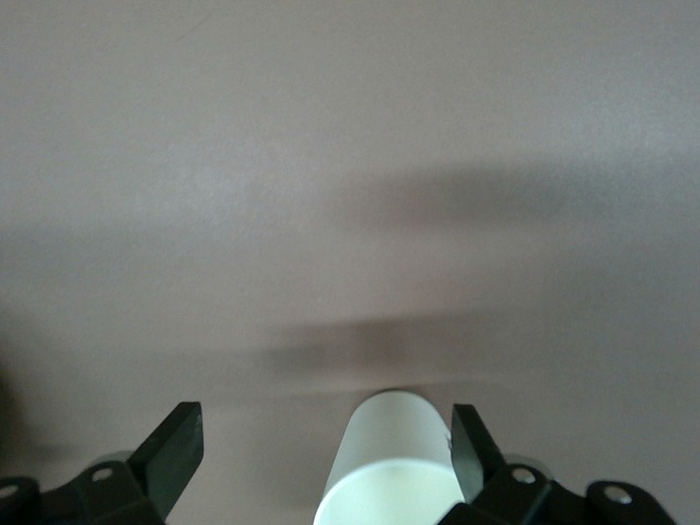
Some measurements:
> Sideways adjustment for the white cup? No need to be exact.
26 millimetres to the right
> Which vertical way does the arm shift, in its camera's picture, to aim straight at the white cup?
down
